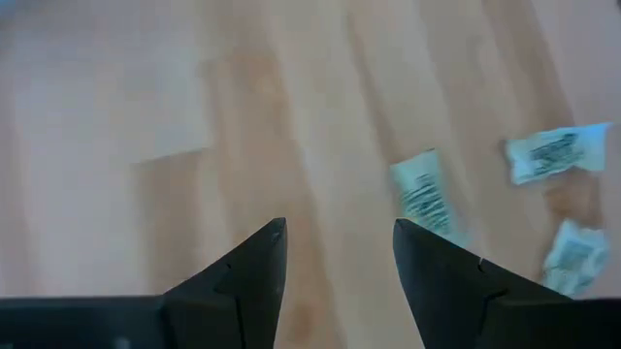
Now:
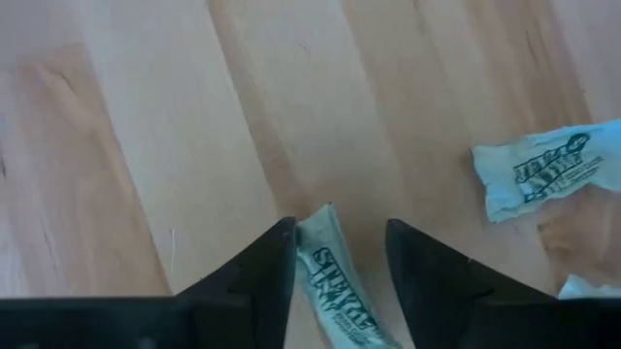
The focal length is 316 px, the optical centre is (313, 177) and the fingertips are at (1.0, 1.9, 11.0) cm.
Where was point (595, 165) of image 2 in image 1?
[579, 155]
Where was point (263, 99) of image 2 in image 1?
[382, 98]
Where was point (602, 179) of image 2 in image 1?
[582, 163]
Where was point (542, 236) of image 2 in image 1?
[547, 199]
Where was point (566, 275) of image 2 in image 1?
[563, 218]
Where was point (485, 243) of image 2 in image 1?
[511, 200]
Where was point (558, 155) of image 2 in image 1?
[557, 147]
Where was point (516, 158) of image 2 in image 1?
[531, 146]
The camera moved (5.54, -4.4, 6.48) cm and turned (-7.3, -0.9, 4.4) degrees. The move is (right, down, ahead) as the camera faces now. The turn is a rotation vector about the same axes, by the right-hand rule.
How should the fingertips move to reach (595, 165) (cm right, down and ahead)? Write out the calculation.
Match in image 1: (579, 155)
Lens distortion: small
Corrected for the turn = (579, 155) rotated by (7.3, 0.9, -4.4) degrees = (589, 92)
Disparity in y = 92 - 165 = -73 px
Pixels from centre = 92 - 177 = -85 px
Depth = (focal length * move down - pixels from centre * move ahead) / disparity = (316 * (-4.4) - (-85) * 6.48) / (-73) = (-1390.4 - (-550.8)) / (-73) = -839.6 / (-73) = 11.5 cm
Right of the camera: about 10.4 cm
Down from the camera: about -0.5 cm
Offset = (right, down, depth) - fingertips = (10.4, -0.5, 11.5) - (1.0, 1.9, 11.0) = (9.4, -2.4, 0.5) cm
Would closing now pinch that exact spot? no
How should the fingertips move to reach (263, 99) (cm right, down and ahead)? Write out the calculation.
Match in image 1: (382, 98)
Lens distortion: small
Corrected for the turn = (382, 98) rotated by (7.3, 0.9, -4.4) degrees = (382, 48)
Disparity in x = 382 - 263 = 119 px
Pixels from centre = 382 - 313 = 69 px
Depth = (focal length * move right - pixels from centre * move ahead) / disparity = (316 * 5.54 - 69 * 6.48) / 119 = (1750.64 - 447.12) / 119 = 1303.52 / 119 = 11.0 cm
Right of the camera = (x - centre x) * depth / focal length = (263 - 313) * 11.0 / 316 = -1.7 cm
Down from the camera = (y - centre y) * depth / focal length = (99 - 177) * 11.0 / 316 = -2.7 cm
Offset = (right, down, depth) - fingertips = (-1.7, -2.7, 11.0) - (1.0, 1.9, 11.0) = (-2.7, -4.6, 0.0) cm
Would closing now pinch that exact spot? no
